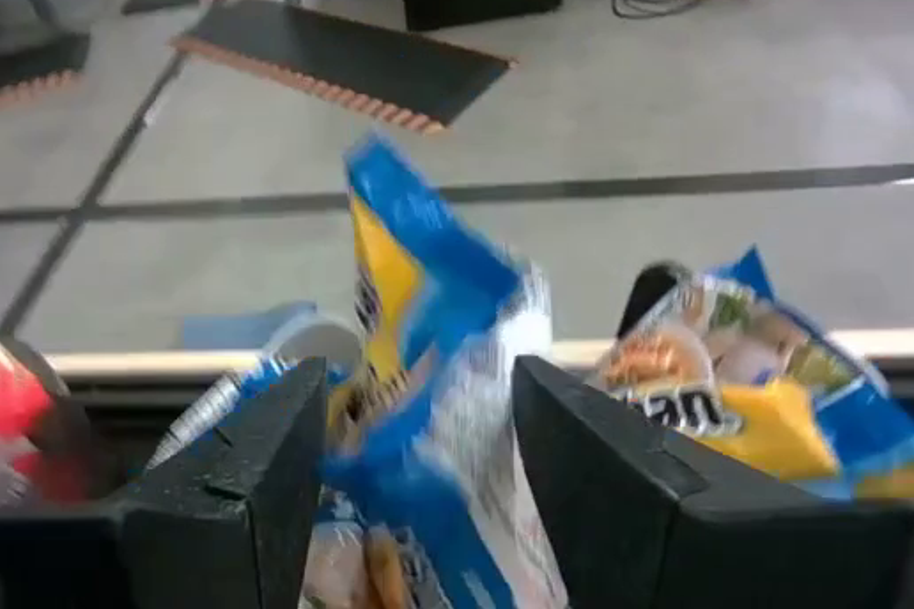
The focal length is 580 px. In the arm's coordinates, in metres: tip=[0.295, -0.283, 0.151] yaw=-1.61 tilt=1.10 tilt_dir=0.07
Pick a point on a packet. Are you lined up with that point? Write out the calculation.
Packet: at (424, 466)
Spot straight below the gripper: (445, 431)
Offset right in the image ≈ -0.005 m
Offset up in the image ≈ -0.005 m
Image right, in the arm's axes = (cos(yaw), sin(yaw)) = (cos(-1.61), sin(-1.61)) = (-0.039, -0.999)
Image up, in the arm's axes = (-sin(yaw), cos(yaw)) = (0.999, -0.039)
Move = offset right × image right + offset up × image up = -0.005 × (-0.039, -0.999) + (-0.005) × (0.999, -0.039) = (-0.005, 0.005) m
New position = tip + move = (0.295, -0.283) + (-0.005, 0.005) = (0.290, -0.278) m
Distance to move = √((-0.005)² + 0.005²) = 0.007 m
Lined up (within 0.02 m)? 0.007 < 0.02, so yes
